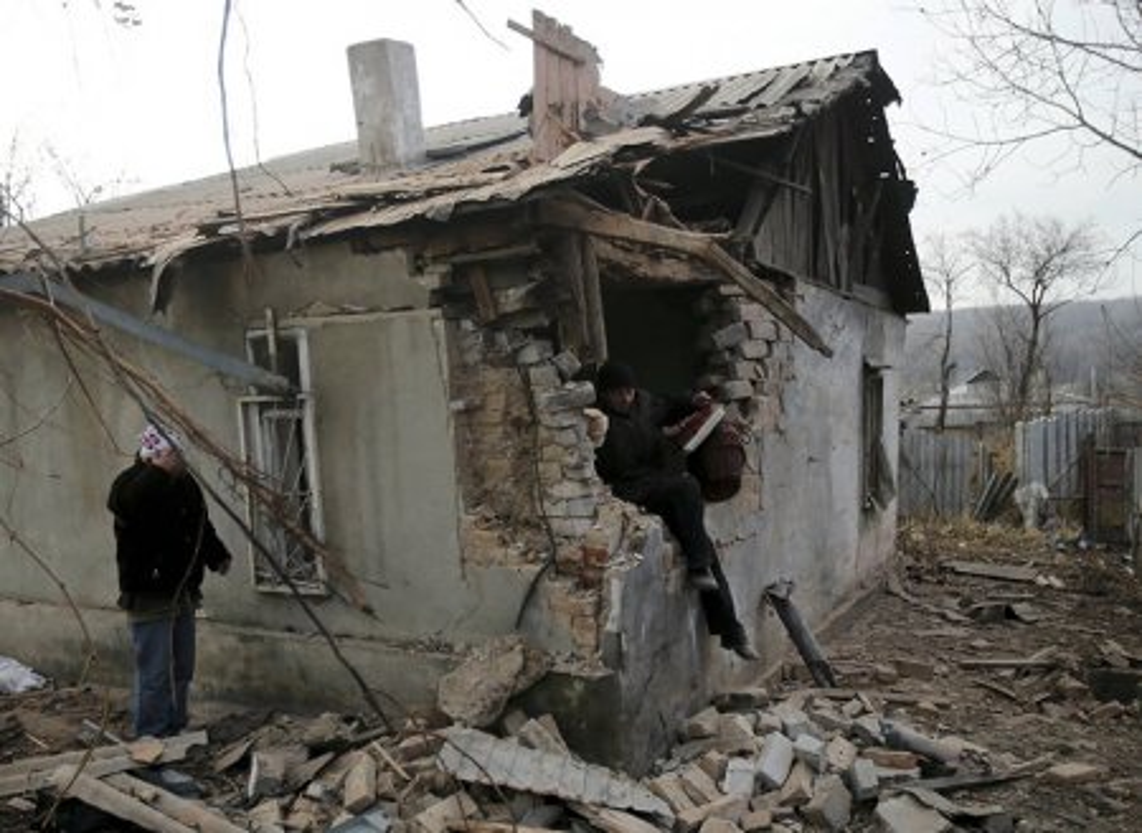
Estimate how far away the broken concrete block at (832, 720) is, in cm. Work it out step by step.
Opposite edges: (810, 716), (851, 722)
Actual size ≈ 26.5 cm
Size in the image = √((851 − 810)² + (722 − 716)²) = 41 px
Focal length ≈ 930 px
Distance from the camera = focal length × actual size / size in the image = 930 × 26.5 / 41 = 601.1 cm
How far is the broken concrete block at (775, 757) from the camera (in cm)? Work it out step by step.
Opposite edges: (783, 734), (765, 788)
Actual size ≈ 30.9 cm
Size in the image = √((783 − 765)² + (788 − 734)²) = 57 px
Distance from the camera = focal length × actual size / size in the image = 930 × 30.9 / 57 = 504.2 cm
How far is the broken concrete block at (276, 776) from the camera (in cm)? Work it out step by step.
Opposite edges: (250, 759), (308, 759)
Actual size ≈ 30.8 cm
Size in the image = 308 − 250 = 58 px
Distance from the camera = focal length × actual size / size in the image = 930 × 30.8 / 58 = 493.9 cm
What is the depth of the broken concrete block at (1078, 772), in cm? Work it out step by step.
Opposite edges: (1044, 772), (1105, 772)
Actual size ≈ 34.7 cm
Size in the image = 1105 − 1044 = 61 px
Distance from the camera = focal length × actual size / size in the image = 930 × 34.7 / 61 = 529.0 cm
